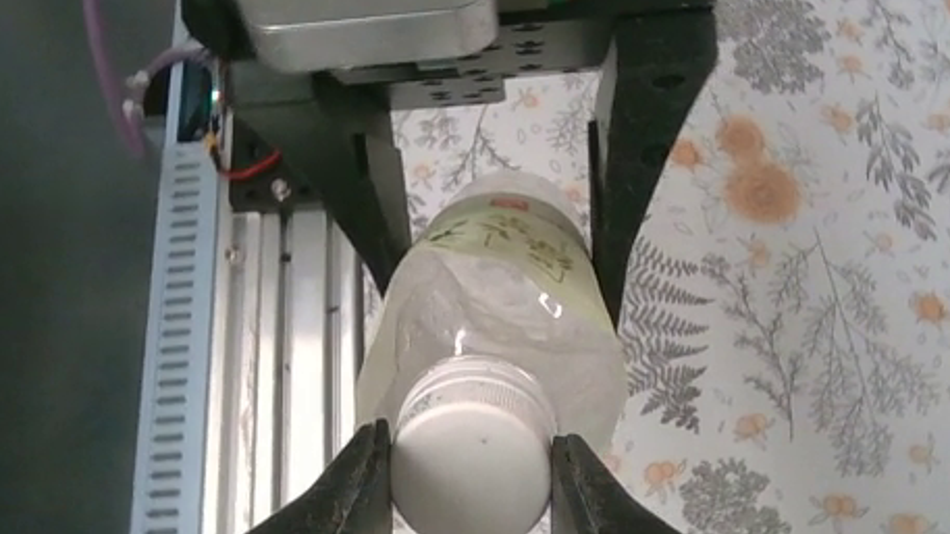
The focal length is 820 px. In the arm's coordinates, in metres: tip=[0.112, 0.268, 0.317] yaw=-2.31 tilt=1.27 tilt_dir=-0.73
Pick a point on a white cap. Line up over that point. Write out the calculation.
White cap: at (470, 456)
Where the gripper would land: (476, 448)
Error right in the picture ≈ -0.001 m
Error up in the picture ≈ -0.003 m
Picture right, in the arm's axes = (cos(yaw), sin(yaw)) = (cos(-2.31), sin(-2.31)) = (-0.674, -0.739)
Picture up, in the arm's axes = (-sin(yaw), cos(yaw)) = (0.739, -0.674)
Move = error right × picture right + error up × picture up = -0.001 × (-0.674, -0.739) + (-0.003) × (0.739, -0.674) = (-0.002, 0.003) m
Target = tip + move = (0.112, 0.268) + (-0.002, 0.003) = (0.110, 0.271) m
Distance to move = √((-0.002)² + 0.003²) = 0.004 m
Already lined up (within 0.02 m)? 0.004 < 0.02, so yes
